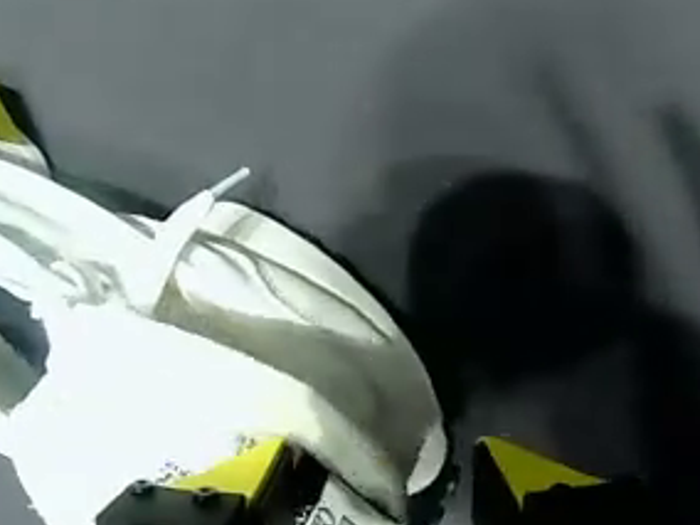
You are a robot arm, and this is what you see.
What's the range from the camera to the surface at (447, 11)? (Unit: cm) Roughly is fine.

~16 cm.

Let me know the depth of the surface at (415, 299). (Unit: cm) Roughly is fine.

~17 cm.

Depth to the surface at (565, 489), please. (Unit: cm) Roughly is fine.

~9 cm.

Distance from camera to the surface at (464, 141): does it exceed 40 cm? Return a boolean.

False

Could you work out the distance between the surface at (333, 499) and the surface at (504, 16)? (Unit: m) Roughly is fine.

~0.15 m.

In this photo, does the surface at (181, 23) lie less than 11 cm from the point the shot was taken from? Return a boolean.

False

